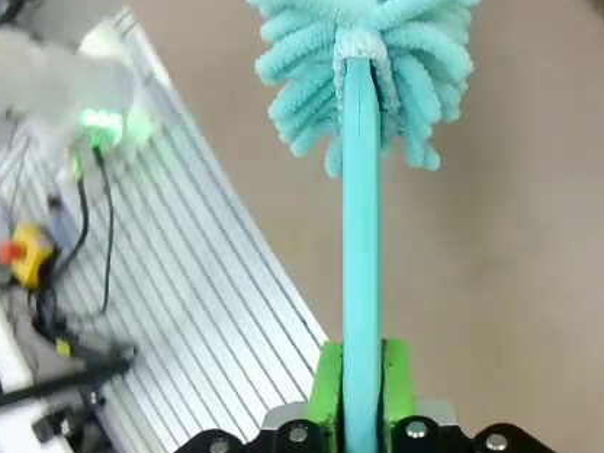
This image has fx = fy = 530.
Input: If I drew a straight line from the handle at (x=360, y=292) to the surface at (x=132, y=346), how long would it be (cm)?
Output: 74.9 centimeters.
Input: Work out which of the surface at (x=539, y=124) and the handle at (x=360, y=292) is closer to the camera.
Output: The handle at (x=360, y=292).
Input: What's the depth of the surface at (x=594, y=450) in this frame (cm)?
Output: 42.4 centimeters.
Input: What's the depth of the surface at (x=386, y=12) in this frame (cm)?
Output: 12.4 centimeters.
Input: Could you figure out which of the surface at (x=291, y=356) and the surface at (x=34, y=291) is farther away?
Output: The surface at (x=34, y=291).
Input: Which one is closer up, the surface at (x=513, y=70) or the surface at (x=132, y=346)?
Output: The surface at (x=513, y=70).
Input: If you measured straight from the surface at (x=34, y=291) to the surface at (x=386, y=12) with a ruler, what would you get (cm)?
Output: 90.9 centimeters.
